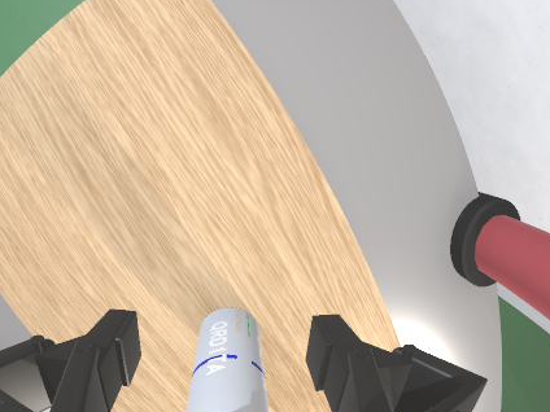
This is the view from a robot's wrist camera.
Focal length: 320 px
Say the depth of the can at (x=228, y=380). A rough figure will do.
roughly 17 centimetres
Tell me if pixel (x=330, y=30) is nearer to the camera than 20 centimetres. (yes/no)
no
Check whether the distance from the camera to pixel (x=105, y=302) exceeds 20 centimetres. (yes/no)
yes
what depth is pixel (x=108, y=258) at
A rough figure will do.
roughly 25 centimetres
